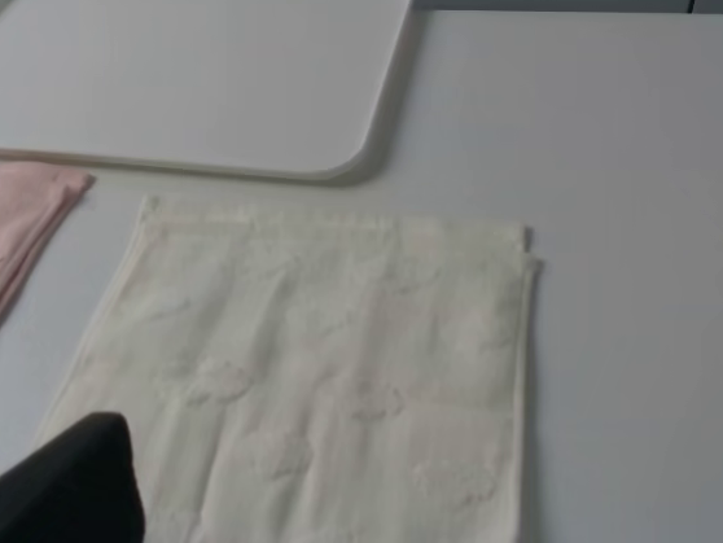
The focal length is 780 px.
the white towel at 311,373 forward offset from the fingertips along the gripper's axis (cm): 25
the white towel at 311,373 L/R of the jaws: left
